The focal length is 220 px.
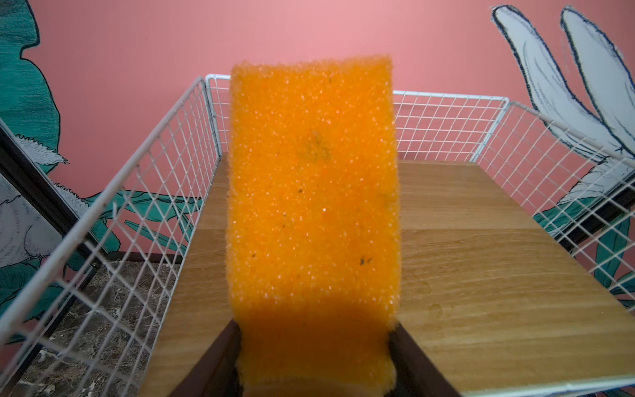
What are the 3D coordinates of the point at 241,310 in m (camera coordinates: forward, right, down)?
(0.079, -0.025, 0.039)

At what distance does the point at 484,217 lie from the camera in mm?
198

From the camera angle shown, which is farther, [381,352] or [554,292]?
[554,292]

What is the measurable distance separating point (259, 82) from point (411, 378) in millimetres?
104

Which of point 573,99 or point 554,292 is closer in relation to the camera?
point 554,292

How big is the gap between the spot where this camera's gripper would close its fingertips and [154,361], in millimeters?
75

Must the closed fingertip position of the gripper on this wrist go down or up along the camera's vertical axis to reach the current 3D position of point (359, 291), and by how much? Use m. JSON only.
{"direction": "up", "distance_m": 0.018}

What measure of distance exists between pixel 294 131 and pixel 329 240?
4.0 cm

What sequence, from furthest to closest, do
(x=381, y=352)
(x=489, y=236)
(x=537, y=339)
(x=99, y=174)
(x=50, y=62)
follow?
(x=99, y=174), (x=50, y=62), (x=489, y=236), (x=537, y=339), (x=381, y=352)

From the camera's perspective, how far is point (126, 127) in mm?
397

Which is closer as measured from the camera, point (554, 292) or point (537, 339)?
point (537, 339)

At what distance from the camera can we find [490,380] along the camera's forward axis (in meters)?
0.11

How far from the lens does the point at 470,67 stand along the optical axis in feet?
1.15

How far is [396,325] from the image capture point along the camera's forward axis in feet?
0.26

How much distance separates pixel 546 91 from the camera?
1.211 feet

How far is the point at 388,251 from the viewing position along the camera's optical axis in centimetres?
8.1

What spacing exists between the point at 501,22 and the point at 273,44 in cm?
32.7

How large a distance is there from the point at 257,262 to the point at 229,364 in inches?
1.17

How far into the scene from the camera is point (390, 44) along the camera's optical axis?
33.0 cm

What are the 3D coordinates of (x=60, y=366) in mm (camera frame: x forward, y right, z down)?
(417, -469, 307)

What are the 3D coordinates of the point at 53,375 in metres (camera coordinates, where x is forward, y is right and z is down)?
(0.408, -0.471, 0.315)

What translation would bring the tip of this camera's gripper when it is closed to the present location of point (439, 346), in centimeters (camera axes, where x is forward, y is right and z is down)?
(2.6, 7.0, 2.7)

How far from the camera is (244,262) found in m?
0.08

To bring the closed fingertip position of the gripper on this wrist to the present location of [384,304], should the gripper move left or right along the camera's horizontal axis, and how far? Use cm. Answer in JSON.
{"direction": "right", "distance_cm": 2.7}

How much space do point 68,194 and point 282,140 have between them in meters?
0.65

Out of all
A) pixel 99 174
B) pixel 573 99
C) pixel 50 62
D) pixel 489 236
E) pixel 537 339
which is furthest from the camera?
pixel 99 174

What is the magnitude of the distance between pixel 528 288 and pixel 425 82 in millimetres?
314
